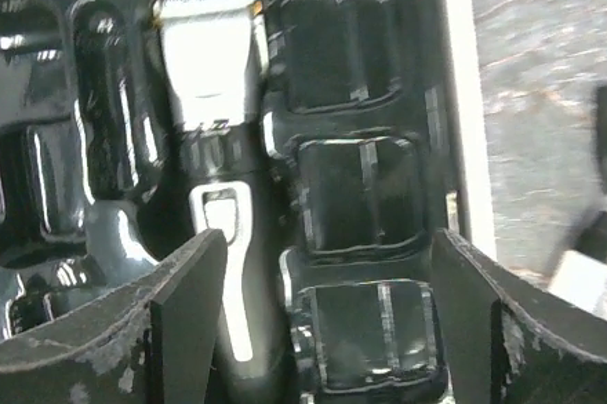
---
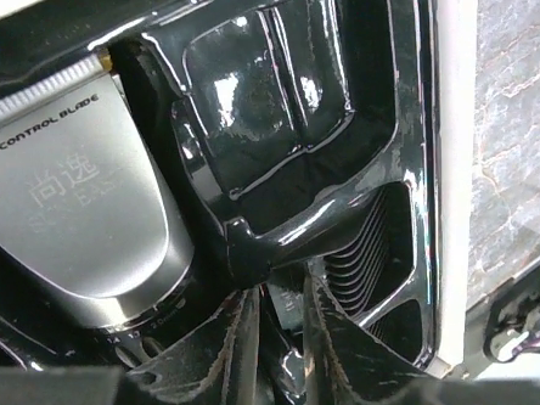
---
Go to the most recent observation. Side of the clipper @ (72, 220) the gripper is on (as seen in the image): right
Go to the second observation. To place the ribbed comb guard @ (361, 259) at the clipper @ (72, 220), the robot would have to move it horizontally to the left in the image.
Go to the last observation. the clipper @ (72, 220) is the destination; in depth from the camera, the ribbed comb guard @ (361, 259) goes closer
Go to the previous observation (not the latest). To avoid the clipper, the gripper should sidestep right.
